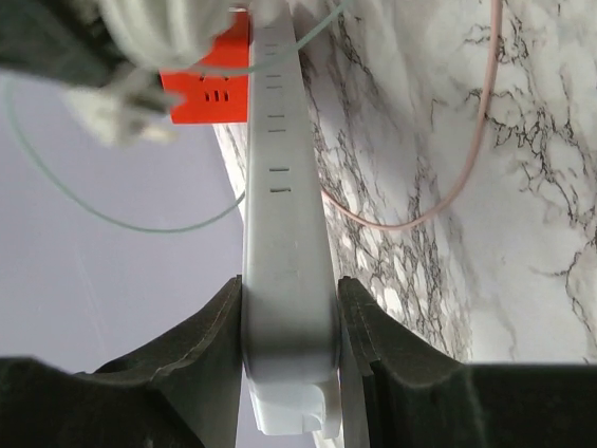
the spot at pixel <58, 287> distance to camera - 56.2 cm
the spot at pixel <141, 187> z distance from camera - 62.8 cm
the spot at pixel <526, 184> distance from viewpoint - 18.6 cm
depth of the spot at pixel <304, 63> - 34.4 cm
sensor-to-spot at pixel <403, 280> distance - 29.4 cm
the spot at pixel <534, 299> depth from viewpoint - 19.7 cm
